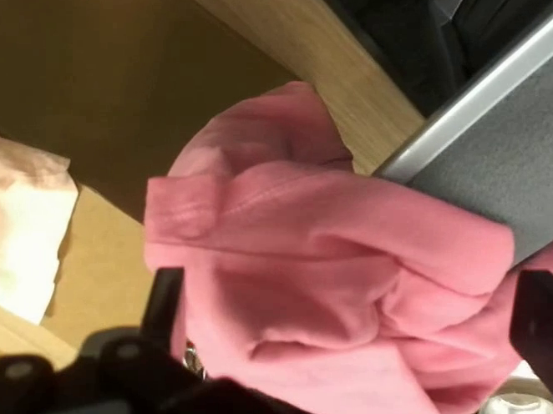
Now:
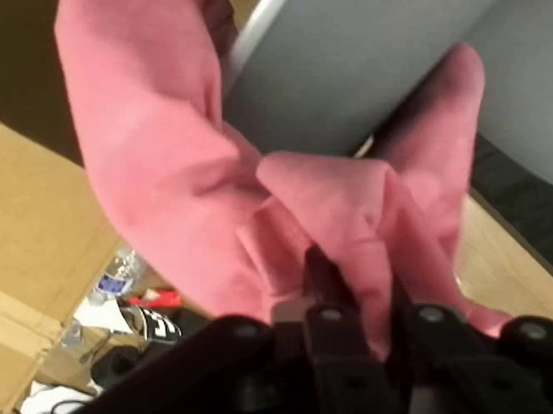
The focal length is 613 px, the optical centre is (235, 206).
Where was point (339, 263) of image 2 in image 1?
moved
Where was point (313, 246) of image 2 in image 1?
moved
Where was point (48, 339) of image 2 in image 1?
hidden
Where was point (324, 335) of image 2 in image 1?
on the gripper
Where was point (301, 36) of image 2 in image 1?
[452, 190]
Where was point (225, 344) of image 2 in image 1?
on the gripper
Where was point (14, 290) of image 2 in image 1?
hidden
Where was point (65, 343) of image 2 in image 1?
hidden
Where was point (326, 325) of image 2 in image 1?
on the gripper
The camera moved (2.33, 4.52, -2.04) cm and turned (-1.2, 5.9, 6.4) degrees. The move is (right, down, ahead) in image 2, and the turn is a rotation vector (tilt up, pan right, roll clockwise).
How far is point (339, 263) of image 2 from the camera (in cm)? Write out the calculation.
In image 1: it moved, so can't triangulate
Depth ≈ 14.9 cm
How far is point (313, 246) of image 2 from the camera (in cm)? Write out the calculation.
In image 1: it moved, so can't triangulate
Depth ≈ 16.2 cm
